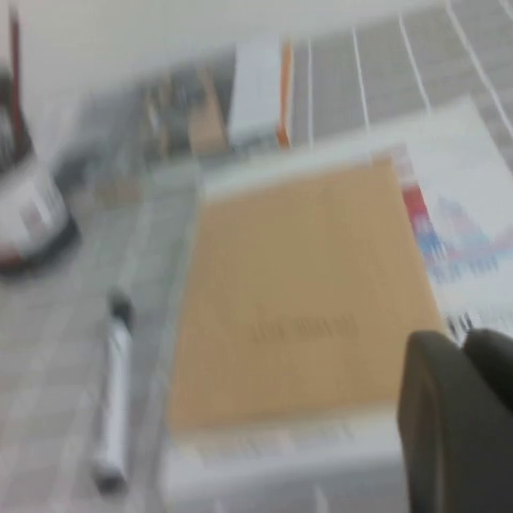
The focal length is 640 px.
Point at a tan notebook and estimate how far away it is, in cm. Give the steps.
Pixel: (307, 294)
Edge pixels: (181, 320), (424, 274)
Size in pixels = sqrt((424 - 181)**2 + (320 - 274)**2) = 247 px
Real size ~ 14.0 cm
Distance = focal length * real size / size in pixels = 640 * 14.0 / 247 = 36.3 cm
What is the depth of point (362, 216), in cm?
41.5
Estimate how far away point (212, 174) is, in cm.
57.3
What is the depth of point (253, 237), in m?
0.43
